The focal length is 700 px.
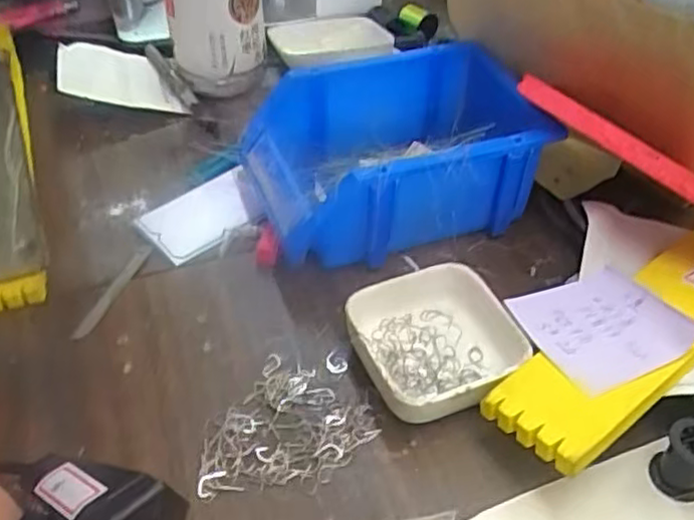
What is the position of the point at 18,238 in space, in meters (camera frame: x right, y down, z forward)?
(-0.206, -0.014, 0.447)

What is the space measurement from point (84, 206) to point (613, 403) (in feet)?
1.214

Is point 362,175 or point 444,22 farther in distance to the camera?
point 444,22

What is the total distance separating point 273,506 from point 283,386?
0.220ft

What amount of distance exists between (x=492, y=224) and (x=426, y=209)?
0.064 meters

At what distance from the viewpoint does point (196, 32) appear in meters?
0.579

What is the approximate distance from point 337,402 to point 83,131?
0.337 m

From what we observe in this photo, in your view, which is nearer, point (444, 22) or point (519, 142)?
point (519, 142)

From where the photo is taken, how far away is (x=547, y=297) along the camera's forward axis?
0.383 metres

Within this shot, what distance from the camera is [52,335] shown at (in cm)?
40.5

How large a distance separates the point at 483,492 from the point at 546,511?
1.19 inches

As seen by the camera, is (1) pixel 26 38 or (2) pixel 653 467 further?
(1) pixel 26 38

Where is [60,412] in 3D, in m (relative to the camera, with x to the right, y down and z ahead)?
(-0.154, 0.082, 0.383)

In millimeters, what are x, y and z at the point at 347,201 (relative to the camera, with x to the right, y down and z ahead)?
(0, -33, 393)

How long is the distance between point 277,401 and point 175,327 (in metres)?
0.081

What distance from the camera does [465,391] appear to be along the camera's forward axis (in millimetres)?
340

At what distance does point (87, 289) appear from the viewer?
0.433 metres

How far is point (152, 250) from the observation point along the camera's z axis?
46.2cm

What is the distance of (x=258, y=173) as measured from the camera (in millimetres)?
485

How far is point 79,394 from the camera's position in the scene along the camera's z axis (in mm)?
384

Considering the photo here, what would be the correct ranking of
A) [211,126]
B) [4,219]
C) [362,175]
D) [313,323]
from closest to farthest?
[362,175]
[313,323]
[4,219]
[211,126]

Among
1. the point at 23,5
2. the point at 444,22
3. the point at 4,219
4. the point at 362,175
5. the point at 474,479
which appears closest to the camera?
the point at 474,479

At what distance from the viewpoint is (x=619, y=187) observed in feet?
1.568
